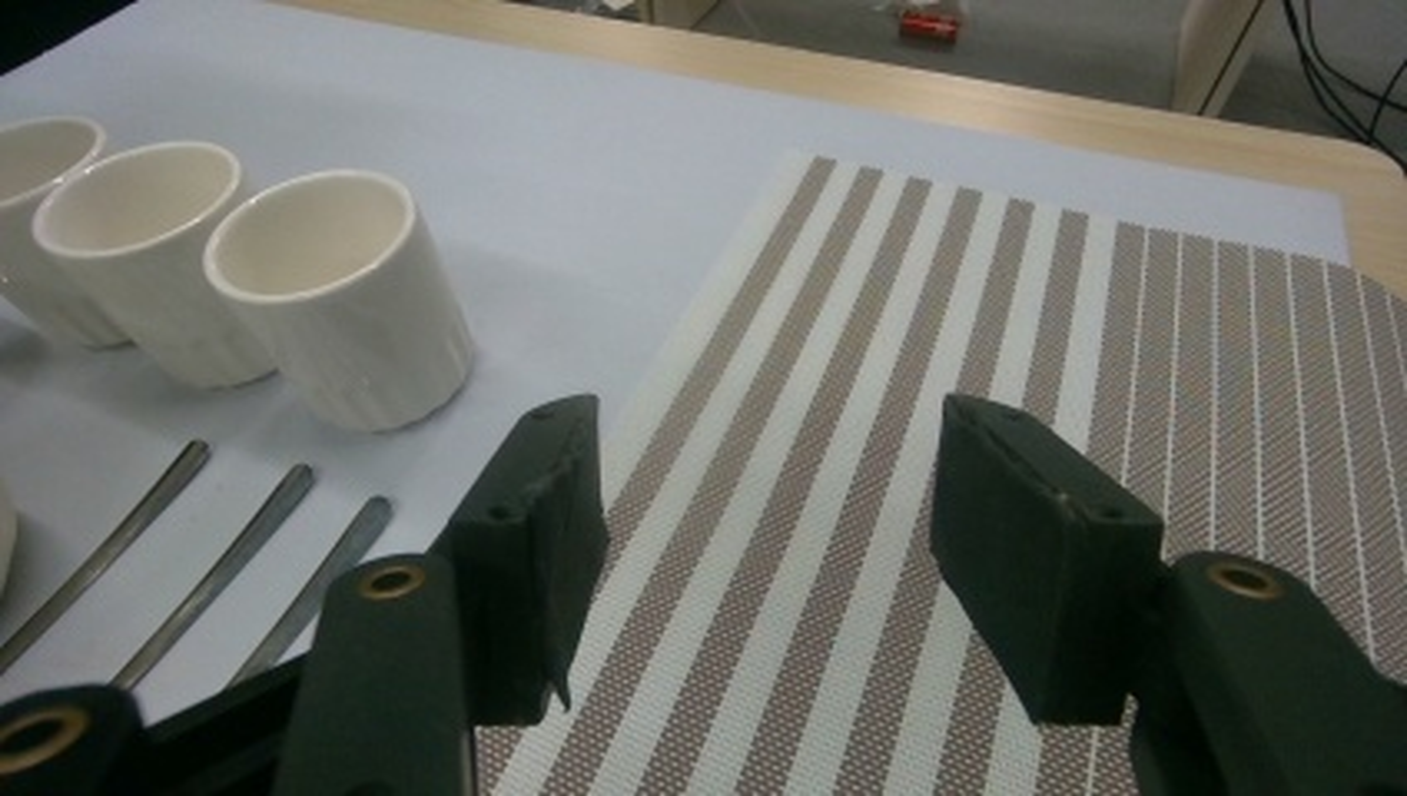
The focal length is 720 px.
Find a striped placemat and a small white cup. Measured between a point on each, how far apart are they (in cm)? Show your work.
Striped placemat: pixel (788, 671), depth: about 19.7 cm
Small white cup: pixel (379, 323), depth: about 21.8 cm
Gap in the image plane: about 15.5 cm
Depth gap = 21.8 - 19.7 = 2.1 cm
Distance = sqrt(gap in the image plane^2 + depth gap^2) = sqrt(15.5^2 + 2.1^2) = 15.6 cm
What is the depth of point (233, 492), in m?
0.242
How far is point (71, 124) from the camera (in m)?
0.270
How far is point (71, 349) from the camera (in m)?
0.288
